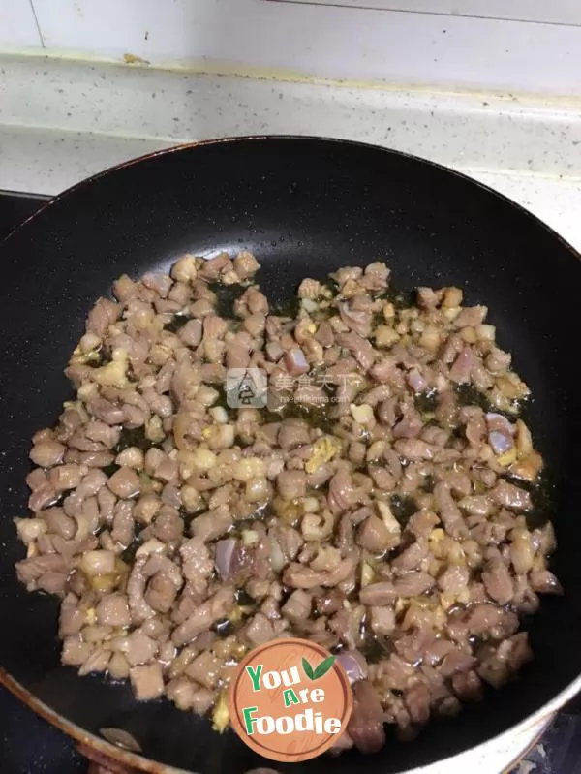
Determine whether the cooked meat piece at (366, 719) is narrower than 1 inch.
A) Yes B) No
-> A)
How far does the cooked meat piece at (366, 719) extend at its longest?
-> 1.2 inches
